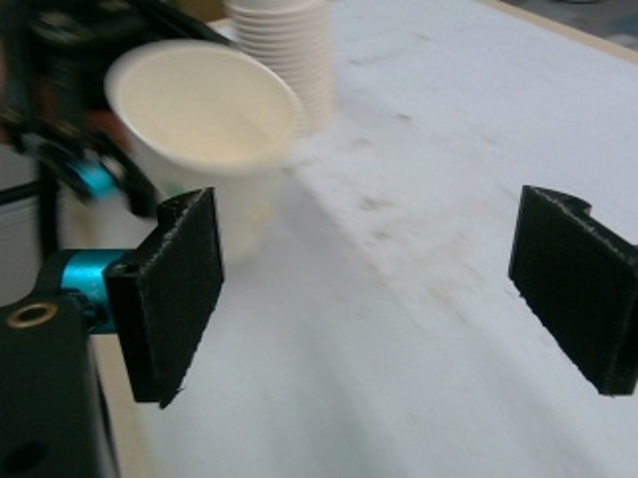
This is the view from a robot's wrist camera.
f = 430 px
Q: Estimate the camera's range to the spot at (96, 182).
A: 17.4 centimetres.
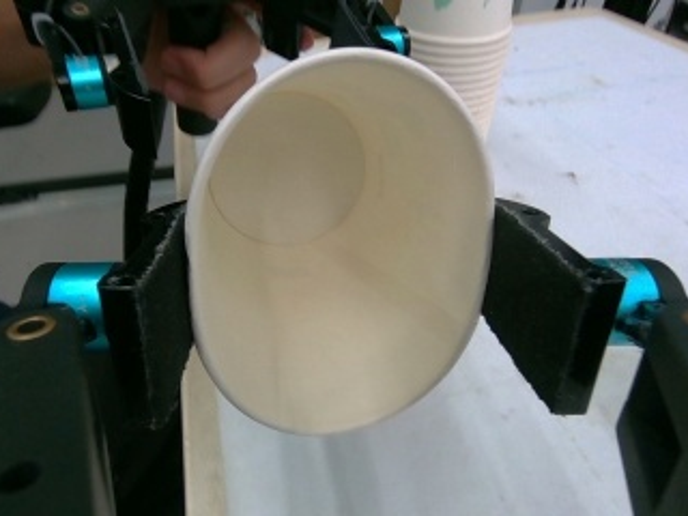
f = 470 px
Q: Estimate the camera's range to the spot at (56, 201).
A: 141.2 centimetres.
